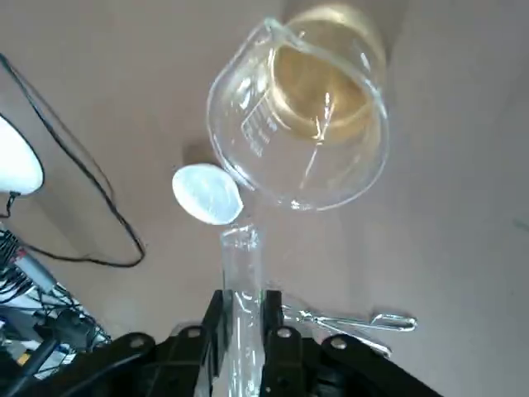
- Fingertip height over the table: 13.9 centimeters
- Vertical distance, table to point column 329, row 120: 2.5 centimeters
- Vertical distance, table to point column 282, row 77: 2.1 centimeters
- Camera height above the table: 21.2 centimeters
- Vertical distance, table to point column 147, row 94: 0.0 centimeters
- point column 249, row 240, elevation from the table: 11.9 centimeters
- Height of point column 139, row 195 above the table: 0.0 centimeters
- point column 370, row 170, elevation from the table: 9.6 centimeters
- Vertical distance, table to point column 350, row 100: 1.9 centimeters
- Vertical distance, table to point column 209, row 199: 2.0 centimeters
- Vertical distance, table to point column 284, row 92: 2.3 centimeters
